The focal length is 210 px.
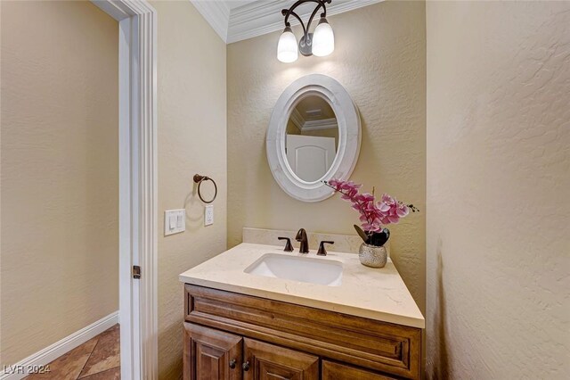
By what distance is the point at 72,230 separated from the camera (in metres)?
1.55

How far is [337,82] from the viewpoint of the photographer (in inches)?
49.5

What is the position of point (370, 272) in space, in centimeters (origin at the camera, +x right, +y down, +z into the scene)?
(39, 37, 97)

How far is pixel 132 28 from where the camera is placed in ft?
3.09

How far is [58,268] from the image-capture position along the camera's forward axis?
147 cm

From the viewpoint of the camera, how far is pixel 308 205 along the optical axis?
4.36ft

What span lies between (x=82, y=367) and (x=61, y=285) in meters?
0.55

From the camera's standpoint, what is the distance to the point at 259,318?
0.81 meters

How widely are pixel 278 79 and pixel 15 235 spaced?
185 centimetres

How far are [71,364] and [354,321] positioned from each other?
1.94 m

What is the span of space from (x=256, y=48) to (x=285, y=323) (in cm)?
161

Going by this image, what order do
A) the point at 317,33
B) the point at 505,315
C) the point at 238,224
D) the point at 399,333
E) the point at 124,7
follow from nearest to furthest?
the point at 505,315
the point at 399,333
the point at 124,7
the point at 317,33
the point at 238,224

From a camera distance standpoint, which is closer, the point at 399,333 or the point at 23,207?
the point at 399,333

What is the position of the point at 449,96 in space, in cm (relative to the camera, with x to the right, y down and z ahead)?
(65, -37, 85)

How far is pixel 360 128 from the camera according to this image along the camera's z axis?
122cm

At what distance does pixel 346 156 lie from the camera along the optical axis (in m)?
1.23

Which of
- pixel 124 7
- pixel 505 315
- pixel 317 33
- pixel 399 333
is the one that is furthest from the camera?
pixel 317 33

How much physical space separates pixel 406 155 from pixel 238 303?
110 cm

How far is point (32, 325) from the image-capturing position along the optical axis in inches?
52.6

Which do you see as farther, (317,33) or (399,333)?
(317,33)

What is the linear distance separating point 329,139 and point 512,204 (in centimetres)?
91

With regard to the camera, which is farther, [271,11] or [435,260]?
[271,11]

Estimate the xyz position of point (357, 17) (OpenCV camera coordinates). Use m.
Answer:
(0.42, -1.01, 1.25)
